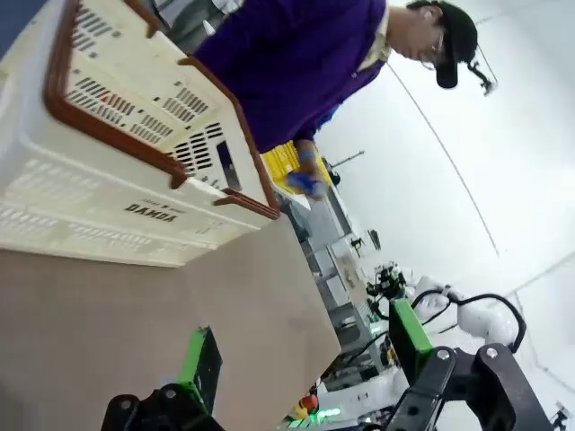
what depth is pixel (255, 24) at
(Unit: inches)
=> Approx. 27.0 in
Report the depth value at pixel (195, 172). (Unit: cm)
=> Approx. 55.8 cm
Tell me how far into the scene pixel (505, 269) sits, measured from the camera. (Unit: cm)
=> Approx. 411.6 cm
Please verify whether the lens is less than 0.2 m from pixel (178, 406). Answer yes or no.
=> Yes
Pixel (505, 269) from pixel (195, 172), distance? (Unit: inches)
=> Approx. 193.9 in
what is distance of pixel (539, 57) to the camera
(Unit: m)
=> Approx. 3.864 m
